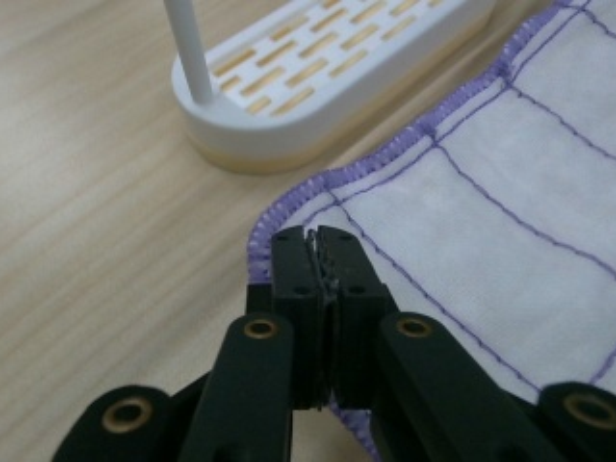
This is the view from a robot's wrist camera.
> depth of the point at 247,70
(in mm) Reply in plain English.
The camera is 169 millimeters from the point at 247,70.
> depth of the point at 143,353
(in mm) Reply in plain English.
The camera is 123 millimeters from the point at 143,353.
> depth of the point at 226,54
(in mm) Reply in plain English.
The camera is 171 millimeters from the point at 226,54.
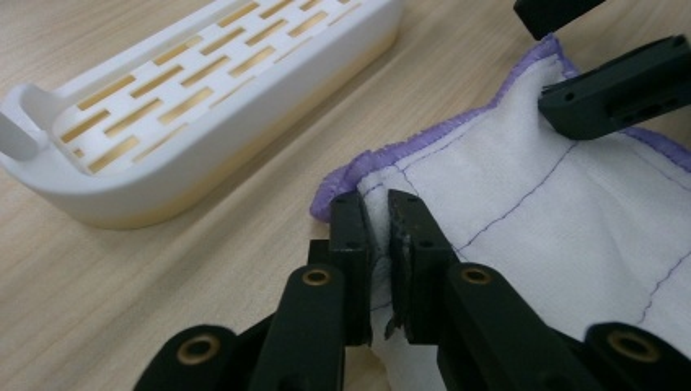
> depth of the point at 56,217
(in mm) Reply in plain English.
The camera is 117 millimeters from the point at 56,217.
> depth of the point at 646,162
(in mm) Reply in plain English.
The camera is 115 millimeters from the point at 646,162.
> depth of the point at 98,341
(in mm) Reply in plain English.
The camera is 98 millimeters from the point at 98,341.
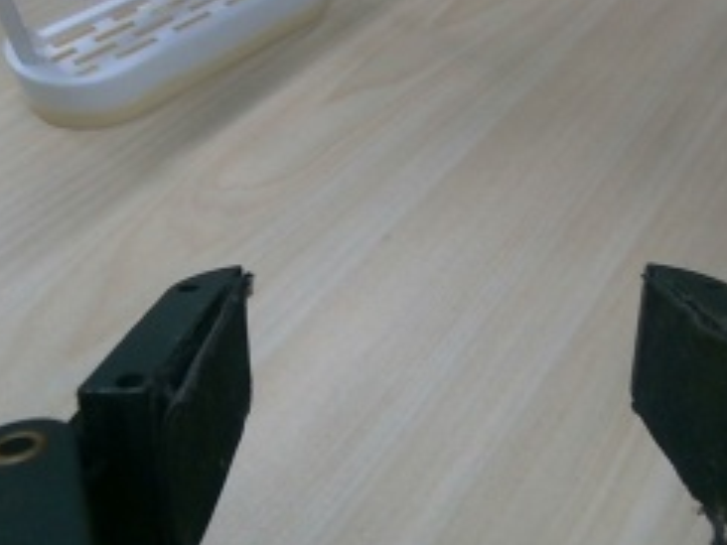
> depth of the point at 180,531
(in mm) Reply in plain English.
The camera is 72 millimeters from the point at 180,531.
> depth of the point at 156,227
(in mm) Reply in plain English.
The camera is 251 millimeters from the point at 156,227.
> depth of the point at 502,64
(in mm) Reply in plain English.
The camera is 320 millimeters from the point at 502,64.
